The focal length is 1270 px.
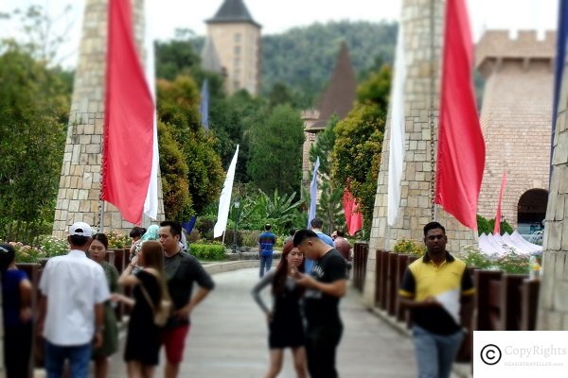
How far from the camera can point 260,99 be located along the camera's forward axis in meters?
12.1

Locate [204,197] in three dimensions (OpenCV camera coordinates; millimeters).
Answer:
(-783, 79, 12422)

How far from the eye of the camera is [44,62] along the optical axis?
9312 mm

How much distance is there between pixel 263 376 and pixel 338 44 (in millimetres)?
4322

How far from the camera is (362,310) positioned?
354 inches

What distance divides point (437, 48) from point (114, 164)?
2986 mm

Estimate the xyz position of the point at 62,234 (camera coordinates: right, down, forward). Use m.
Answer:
(-2.82, 0.58, 16.09)

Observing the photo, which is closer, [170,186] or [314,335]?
[314,335]

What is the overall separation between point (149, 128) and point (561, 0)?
11.0 ft

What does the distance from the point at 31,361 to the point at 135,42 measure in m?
2.70

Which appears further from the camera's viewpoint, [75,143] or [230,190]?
[75,143]

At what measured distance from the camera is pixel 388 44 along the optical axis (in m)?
11.1

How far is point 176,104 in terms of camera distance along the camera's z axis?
10.4 metres

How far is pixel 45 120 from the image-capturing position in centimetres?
1577

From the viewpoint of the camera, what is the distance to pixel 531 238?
3102cm

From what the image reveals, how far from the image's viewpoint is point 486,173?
35031mm

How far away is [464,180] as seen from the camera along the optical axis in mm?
11508

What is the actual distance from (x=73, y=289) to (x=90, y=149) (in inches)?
266

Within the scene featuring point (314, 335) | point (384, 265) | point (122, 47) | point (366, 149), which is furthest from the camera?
point (366, 149)

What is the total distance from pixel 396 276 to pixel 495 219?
67.5 feet

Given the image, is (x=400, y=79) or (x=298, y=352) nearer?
(x=298, y=352)

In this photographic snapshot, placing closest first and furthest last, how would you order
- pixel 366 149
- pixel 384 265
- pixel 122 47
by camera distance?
pixel 122 47 < pixel 384 265 < pixel 366 149

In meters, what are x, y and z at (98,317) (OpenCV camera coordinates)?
(-1.14, 0.79, 7.79)
